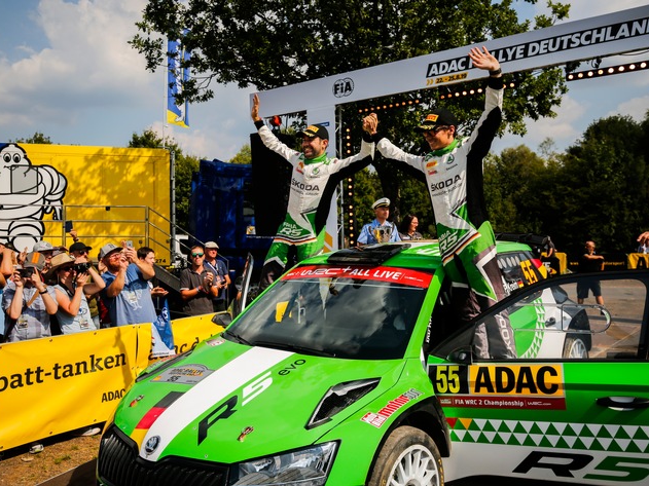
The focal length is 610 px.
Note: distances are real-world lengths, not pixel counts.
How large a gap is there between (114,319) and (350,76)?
20.0 feet

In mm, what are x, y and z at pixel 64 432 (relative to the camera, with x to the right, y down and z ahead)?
(-2503, 1820, 5845)

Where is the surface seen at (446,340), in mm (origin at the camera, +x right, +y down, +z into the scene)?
(743, 593, 3704)

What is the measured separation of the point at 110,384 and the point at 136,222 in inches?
310

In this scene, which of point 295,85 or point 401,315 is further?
point 295,85

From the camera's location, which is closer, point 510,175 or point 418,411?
point 418,411

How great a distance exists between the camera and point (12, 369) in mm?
5421

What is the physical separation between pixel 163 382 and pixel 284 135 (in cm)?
1014

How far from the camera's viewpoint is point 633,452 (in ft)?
10.8

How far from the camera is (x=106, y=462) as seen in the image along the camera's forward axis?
10.6 ft

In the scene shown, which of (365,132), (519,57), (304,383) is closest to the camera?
(304,383)

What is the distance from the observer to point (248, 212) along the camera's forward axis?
14.5 meters

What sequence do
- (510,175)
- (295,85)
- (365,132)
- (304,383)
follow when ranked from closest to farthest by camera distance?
(304,383) → (365,132) → (295,85) → (510,175)

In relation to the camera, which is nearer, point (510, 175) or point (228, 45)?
point (228, 45)

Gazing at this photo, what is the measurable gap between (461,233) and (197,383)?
246 cm

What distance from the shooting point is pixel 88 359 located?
6.11 metres

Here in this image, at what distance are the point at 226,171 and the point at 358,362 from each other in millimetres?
11451

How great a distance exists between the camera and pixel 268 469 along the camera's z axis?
2778 mm

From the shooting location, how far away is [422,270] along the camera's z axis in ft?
13.7

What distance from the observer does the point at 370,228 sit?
32.3 feet

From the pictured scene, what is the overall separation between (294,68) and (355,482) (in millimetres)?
16847

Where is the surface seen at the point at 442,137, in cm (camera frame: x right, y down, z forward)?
(99, -89, 510)

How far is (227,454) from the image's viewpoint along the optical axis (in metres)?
2.81
